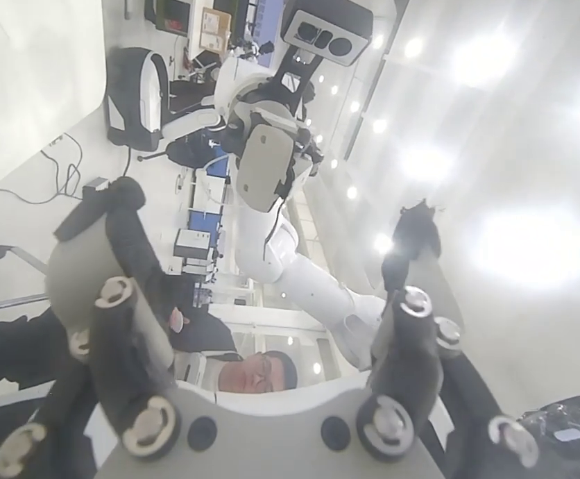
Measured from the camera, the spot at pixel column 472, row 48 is 427.6 centimeters away.
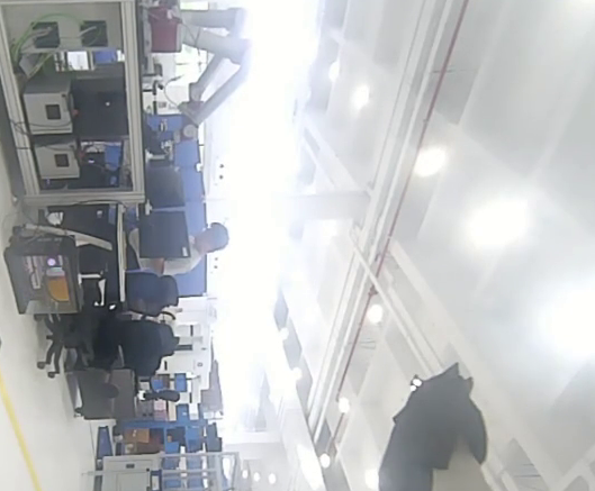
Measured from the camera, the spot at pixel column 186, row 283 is 424.7 centimeters away.
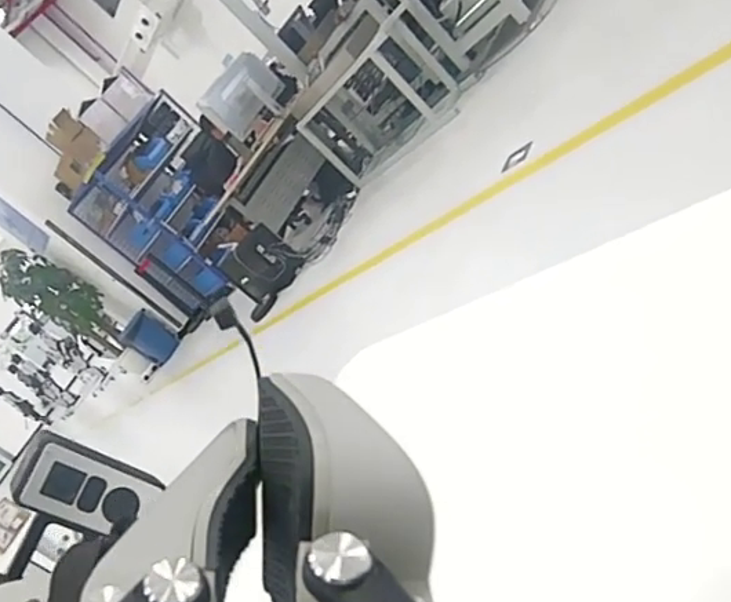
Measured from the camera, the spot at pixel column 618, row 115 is 258.1 centimeters away.
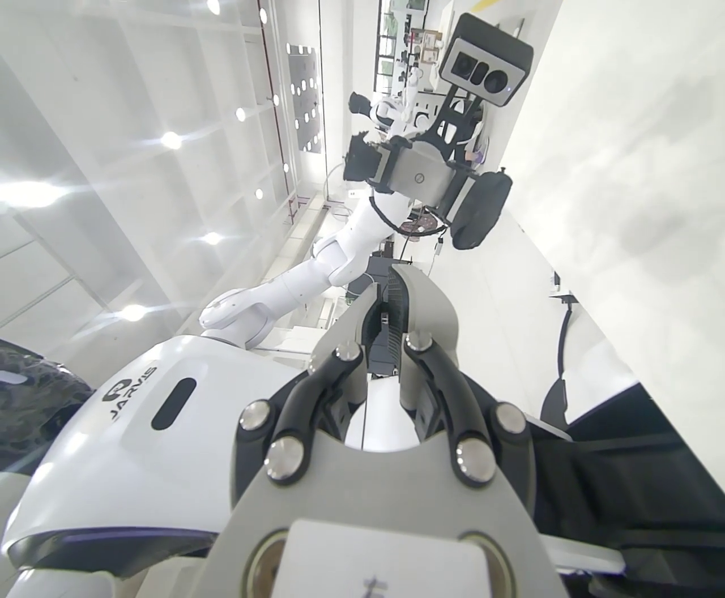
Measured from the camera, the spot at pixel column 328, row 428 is 7.4 centimeters away.
